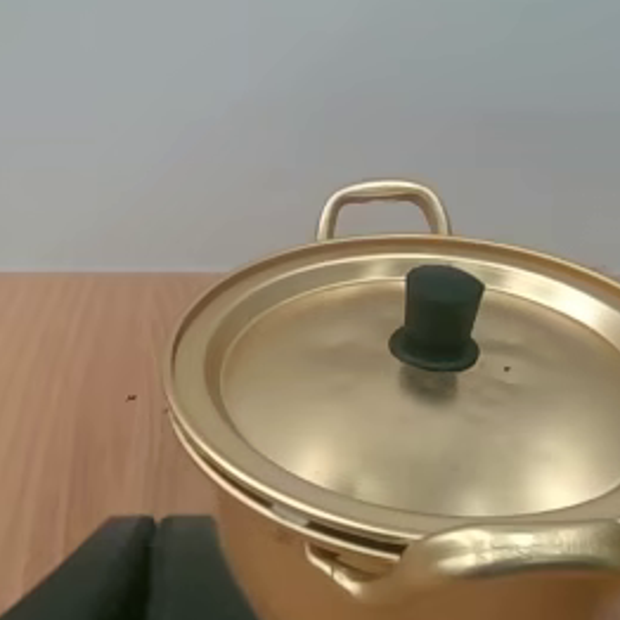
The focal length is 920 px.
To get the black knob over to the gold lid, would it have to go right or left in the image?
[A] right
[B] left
A
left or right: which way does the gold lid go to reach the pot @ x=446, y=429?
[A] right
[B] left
B
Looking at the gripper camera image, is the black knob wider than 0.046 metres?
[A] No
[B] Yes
A
